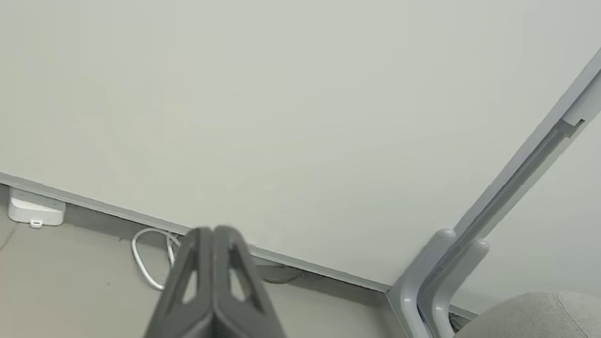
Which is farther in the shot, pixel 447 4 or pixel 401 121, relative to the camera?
pixel 401 121

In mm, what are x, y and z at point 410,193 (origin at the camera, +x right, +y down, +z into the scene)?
(191, 45, 854)

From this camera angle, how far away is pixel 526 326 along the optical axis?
0.614 m

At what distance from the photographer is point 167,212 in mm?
792

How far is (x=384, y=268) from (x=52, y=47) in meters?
0.705

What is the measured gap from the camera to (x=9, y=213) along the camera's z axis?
28.97 inches

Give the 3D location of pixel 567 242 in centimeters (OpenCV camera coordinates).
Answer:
(51.0, 14.4, 96.8)

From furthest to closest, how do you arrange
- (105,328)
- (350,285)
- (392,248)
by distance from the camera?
1. (350,285)
2. (392,248)
3. (105,328)

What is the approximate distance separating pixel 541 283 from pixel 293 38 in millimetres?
736

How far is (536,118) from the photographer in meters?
0.819

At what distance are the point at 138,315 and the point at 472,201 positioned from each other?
61.4cm

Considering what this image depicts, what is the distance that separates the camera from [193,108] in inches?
27.83

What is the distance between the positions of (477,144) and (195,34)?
489 millimetres

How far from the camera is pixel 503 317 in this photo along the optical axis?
65.3 cm

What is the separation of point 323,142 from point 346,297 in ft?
1.278

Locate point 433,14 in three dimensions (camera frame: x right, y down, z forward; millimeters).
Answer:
(183, -214, 703)

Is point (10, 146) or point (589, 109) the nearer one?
point (10, 146)

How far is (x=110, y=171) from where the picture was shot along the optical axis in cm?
73.4

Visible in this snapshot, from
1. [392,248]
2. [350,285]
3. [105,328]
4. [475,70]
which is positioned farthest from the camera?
[350,285]

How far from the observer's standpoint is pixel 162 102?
69.3 cm

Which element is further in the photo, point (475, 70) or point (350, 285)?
point (350, 285)

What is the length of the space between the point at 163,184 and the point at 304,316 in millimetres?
371

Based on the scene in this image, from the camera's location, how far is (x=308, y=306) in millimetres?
914
